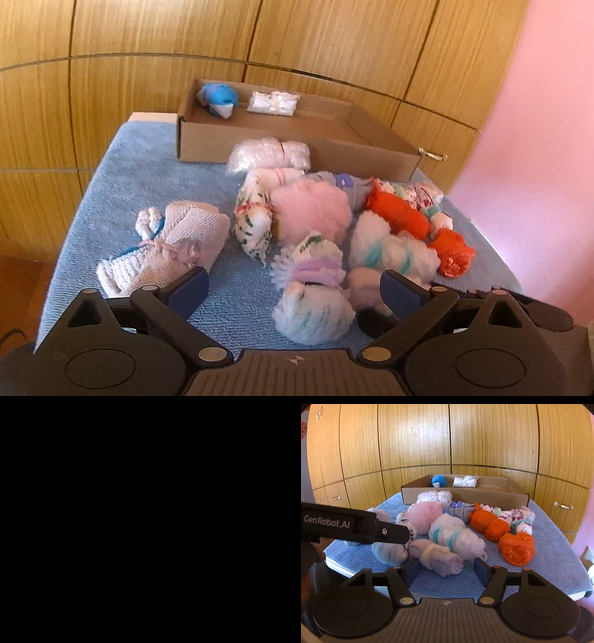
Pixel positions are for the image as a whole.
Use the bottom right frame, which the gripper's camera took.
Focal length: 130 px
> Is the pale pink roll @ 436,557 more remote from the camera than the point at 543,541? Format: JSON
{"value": false}
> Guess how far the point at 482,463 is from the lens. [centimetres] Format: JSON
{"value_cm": 44.1}
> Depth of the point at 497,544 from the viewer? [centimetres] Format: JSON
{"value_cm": 18.5}
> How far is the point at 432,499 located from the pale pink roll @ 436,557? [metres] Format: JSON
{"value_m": 0.176}
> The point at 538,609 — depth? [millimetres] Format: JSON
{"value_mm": 43}
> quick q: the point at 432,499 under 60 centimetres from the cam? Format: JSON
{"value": true}
